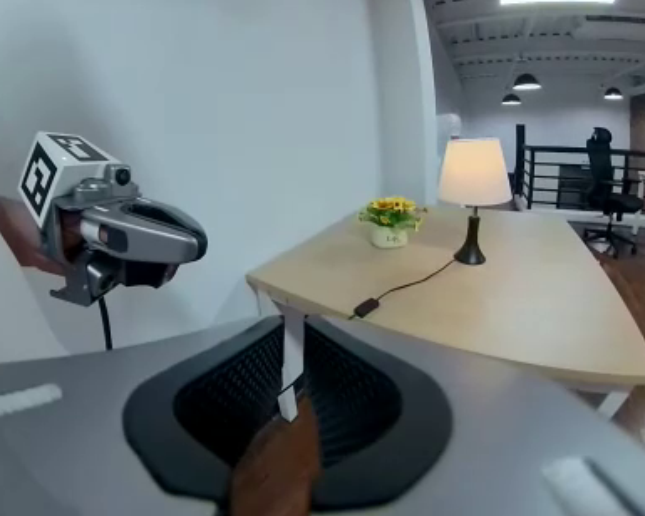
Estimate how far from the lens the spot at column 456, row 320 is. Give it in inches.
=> 20.3 in.
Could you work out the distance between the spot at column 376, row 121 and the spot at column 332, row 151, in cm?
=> 54.4 cm.
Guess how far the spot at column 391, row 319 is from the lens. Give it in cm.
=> 54.5 cm.
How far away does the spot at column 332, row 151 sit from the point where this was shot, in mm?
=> 1026 mm.
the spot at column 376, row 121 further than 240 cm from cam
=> No.
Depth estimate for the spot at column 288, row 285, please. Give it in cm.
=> 68.5 cm.
